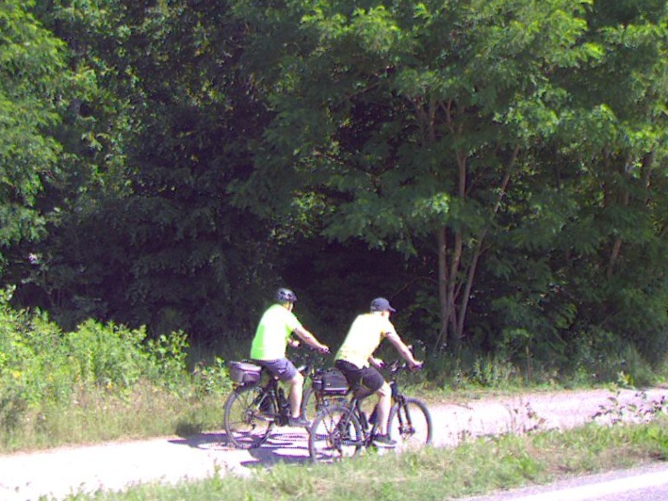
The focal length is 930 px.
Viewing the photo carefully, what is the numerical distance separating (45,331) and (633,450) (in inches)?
354

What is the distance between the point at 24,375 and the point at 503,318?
379 inches

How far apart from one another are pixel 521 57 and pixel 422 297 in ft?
18.6

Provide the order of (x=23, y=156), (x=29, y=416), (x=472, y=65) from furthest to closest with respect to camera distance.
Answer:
(x=23, y=156)
(x=472, y=65)
(x=29, y=416)

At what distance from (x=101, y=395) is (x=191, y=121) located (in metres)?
7.96

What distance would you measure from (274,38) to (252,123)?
2866mm

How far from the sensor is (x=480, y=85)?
633 inches

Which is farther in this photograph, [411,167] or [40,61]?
[40,61]

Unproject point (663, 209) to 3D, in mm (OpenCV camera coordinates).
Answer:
(5925, -744, 19147)

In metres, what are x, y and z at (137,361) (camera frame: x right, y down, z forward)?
(-2.69, 1.46, 12.52)

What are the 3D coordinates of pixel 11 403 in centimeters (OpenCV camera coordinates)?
(-371, 173, 1028)

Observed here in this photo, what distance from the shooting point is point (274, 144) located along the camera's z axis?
56.3ft

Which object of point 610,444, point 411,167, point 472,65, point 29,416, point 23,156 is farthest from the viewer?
point 23,156

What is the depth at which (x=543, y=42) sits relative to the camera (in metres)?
13.6

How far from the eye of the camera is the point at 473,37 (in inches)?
558

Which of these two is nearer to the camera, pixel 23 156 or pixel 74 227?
pixel 23 156

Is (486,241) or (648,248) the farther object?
(648,248)

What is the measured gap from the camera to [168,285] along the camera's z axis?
1817 centimetres

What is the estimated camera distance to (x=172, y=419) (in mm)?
11415

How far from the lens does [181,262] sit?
18363 mm

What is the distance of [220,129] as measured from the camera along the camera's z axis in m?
18.2

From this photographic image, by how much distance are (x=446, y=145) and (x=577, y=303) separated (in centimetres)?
514

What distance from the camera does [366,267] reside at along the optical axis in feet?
67.7
